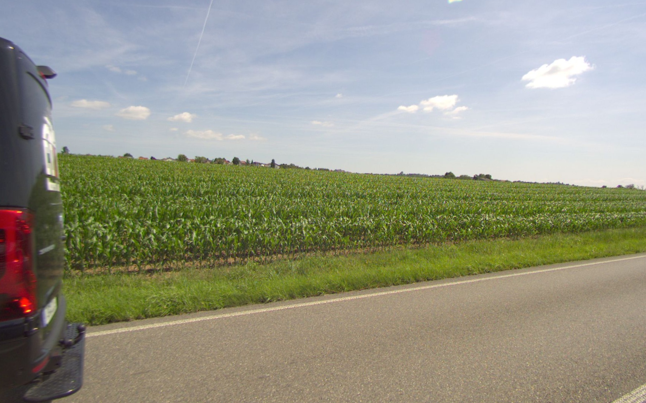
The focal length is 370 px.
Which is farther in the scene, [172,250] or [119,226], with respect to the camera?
[172,250]

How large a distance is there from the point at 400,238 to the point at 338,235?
3.18 meters

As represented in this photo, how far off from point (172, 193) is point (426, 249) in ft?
31.8

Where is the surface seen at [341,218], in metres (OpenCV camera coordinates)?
(0.60, 0.54, 12.30)

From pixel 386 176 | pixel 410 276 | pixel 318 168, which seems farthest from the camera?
pixel 318 168

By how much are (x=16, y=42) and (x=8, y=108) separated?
339 mm

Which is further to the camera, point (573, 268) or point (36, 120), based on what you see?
point (573, 268)

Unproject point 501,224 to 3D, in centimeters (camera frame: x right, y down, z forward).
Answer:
(698, 85, 1475)

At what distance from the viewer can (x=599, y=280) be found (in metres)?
7.50

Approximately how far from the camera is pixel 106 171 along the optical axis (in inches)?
85.4

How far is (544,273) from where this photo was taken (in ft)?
27.4

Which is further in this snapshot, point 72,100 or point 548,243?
point 548,243

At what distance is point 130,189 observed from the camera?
7.20 feet

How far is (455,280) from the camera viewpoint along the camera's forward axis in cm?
729

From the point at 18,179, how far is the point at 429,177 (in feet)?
174

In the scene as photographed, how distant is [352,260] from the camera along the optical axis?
9.58 m

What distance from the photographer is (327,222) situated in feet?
37.3

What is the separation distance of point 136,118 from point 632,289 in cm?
829

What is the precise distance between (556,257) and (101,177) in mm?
11452

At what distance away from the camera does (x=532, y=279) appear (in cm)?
749

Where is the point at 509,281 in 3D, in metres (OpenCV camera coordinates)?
(3.63, 1.50, 7.36)

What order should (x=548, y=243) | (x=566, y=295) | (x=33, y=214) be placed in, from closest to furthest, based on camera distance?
(x=33, y=214)
(x=566, y=295)
(x=548, y=243)

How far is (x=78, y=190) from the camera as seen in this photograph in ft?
6.80
